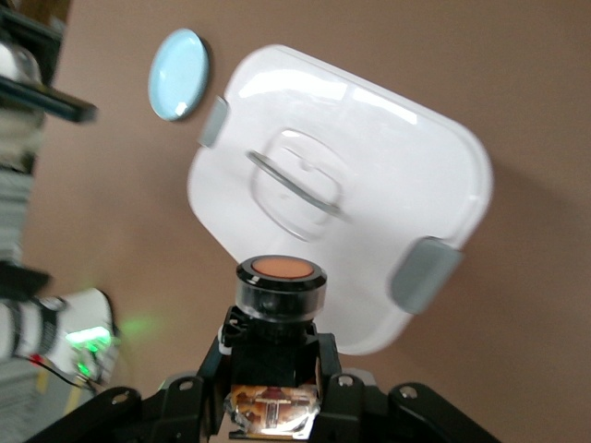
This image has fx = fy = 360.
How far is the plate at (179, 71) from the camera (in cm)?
71.2
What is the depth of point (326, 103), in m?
0.360
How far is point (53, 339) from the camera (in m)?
0.740
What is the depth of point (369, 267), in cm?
31.9
